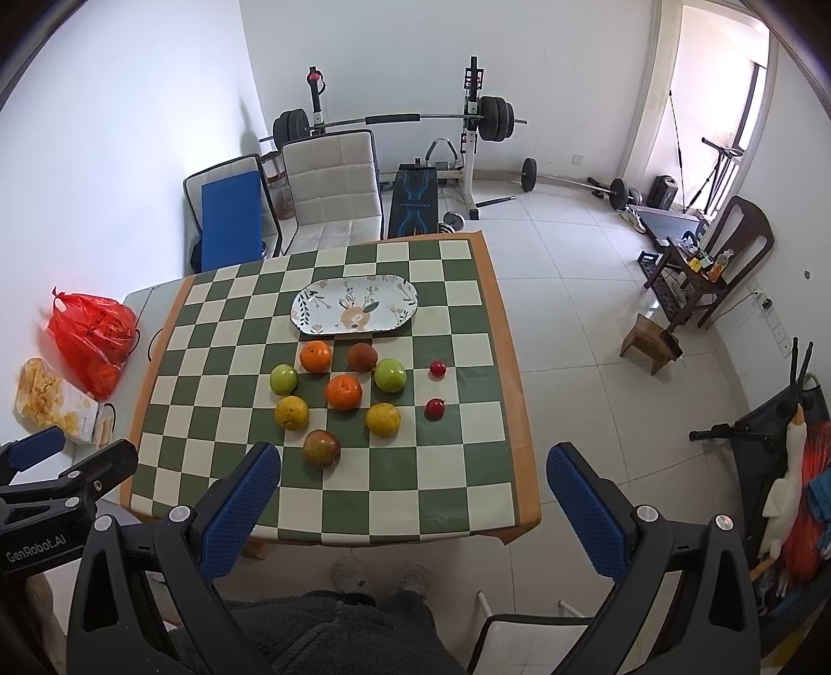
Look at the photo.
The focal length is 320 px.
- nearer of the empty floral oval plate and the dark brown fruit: dark brown fruit
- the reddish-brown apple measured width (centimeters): 6
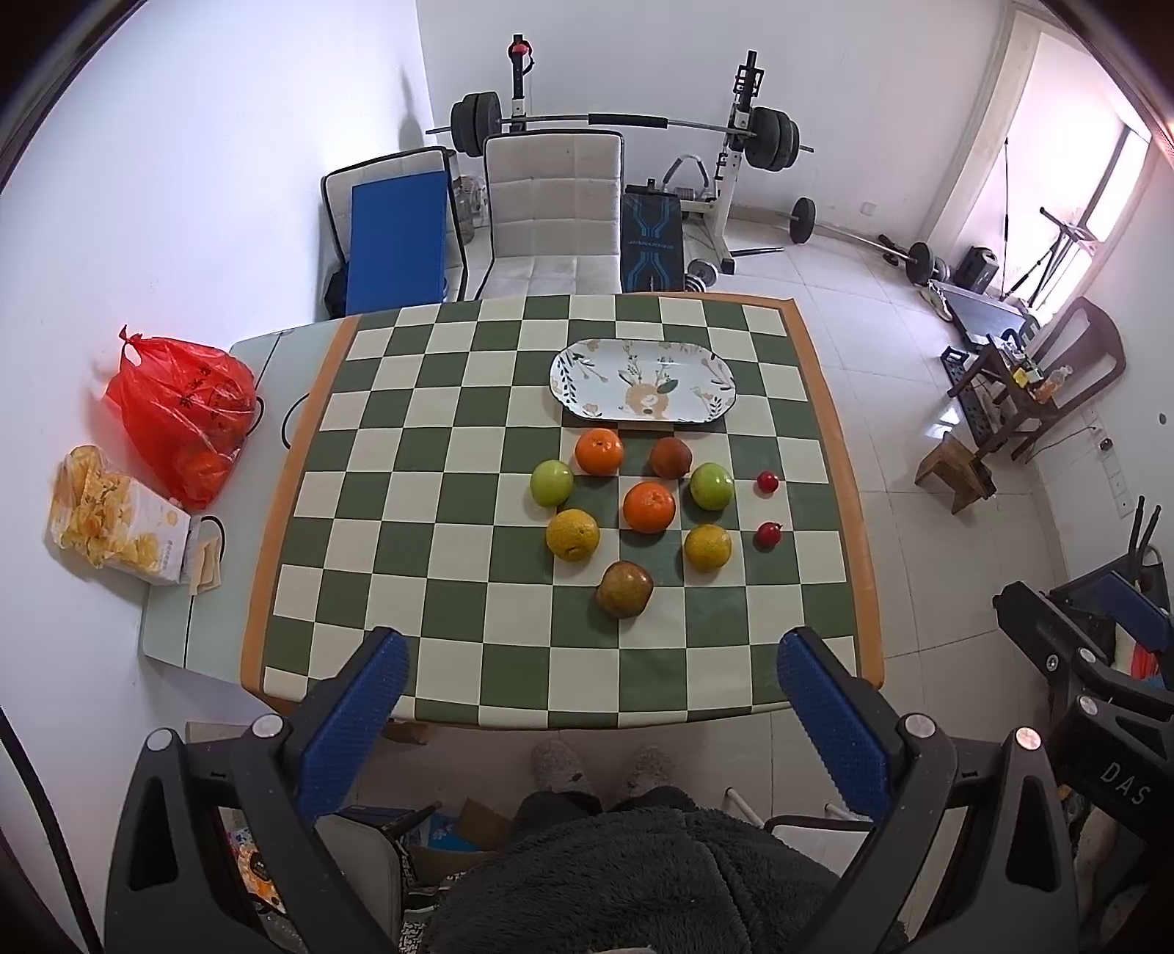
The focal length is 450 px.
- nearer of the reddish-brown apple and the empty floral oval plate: reddish-brown apple
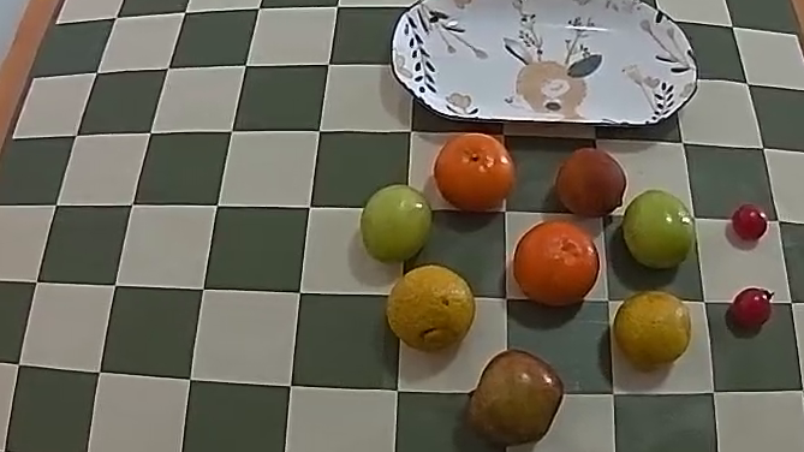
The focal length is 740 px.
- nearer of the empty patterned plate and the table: table
